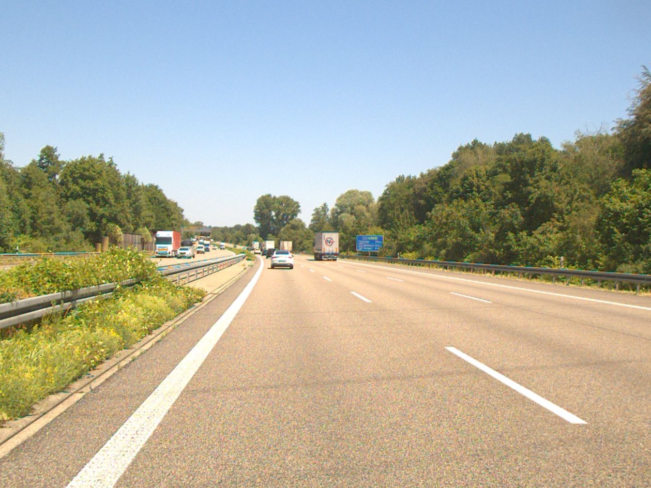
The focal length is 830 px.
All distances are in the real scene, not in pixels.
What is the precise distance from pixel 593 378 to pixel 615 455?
392cm

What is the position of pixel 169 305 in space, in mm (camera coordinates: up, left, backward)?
(-1288, 3455, -18415)

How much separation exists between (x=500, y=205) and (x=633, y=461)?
58.5 meters

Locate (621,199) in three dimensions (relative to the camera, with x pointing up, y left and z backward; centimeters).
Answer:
(233, -1635, -4645)

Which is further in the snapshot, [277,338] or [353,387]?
[277,338]

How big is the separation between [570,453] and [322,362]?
17.5 ft

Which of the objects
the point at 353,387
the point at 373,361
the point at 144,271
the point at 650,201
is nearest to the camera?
the point at 353,387

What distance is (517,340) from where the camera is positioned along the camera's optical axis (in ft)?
47.2

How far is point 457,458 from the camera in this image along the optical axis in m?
6.25

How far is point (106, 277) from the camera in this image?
707 inches

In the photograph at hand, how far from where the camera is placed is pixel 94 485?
5.39 metres

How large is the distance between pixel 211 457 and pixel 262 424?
1258mm

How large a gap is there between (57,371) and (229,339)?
535cm

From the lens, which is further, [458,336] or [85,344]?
[458,336]

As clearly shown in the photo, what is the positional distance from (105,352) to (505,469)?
6.79 metres

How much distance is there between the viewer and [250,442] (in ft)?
21.7

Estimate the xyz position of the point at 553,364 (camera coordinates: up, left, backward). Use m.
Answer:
(-1.56, -3.09, -11.38)

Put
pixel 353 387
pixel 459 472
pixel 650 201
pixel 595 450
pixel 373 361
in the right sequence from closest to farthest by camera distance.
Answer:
pixel 459 472 → pixel 595 450 → pixel 353 387 → pixel 373 361 → pixel 650 201

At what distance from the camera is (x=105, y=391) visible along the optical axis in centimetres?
886

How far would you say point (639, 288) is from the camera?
3293cm

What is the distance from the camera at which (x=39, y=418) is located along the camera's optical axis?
766cm

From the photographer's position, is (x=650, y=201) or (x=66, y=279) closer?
(x=66, y=279)

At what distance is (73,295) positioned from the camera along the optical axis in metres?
14.2
